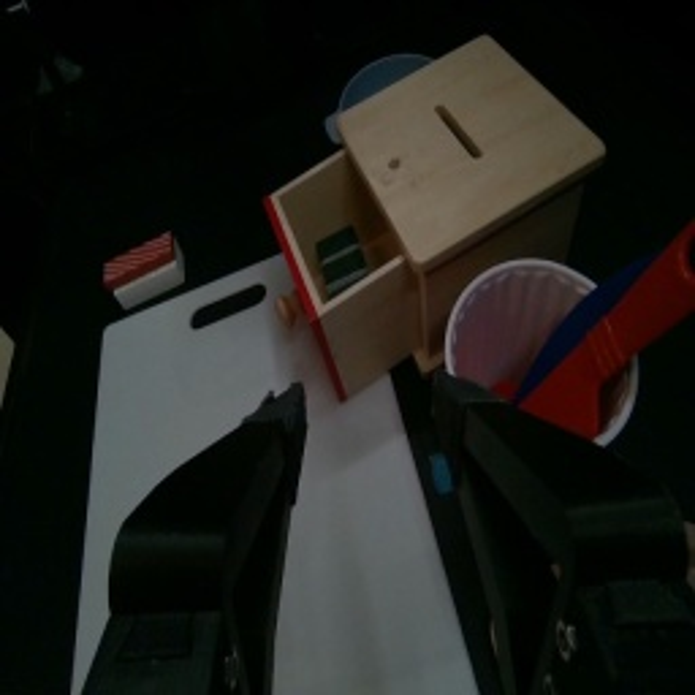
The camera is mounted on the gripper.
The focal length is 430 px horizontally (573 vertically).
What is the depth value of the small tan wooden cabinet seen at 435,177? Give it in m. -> 0.305
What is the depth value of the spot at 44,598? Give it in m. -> 0.329
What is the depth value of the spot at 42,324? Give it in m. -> 0.487
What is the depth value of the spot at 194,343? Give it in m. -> 0.424
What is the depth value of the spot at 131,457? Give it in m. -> 0.375
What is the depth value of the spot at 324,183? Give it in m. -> 0.363
